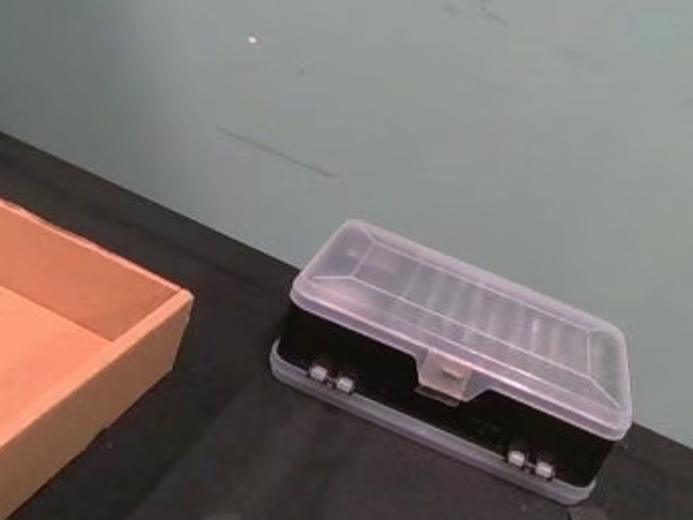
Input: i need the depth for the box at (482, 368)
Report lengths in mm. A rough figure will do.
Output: 334 millimeters
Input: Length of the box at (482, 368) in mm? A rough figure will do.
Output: 150 millimeters
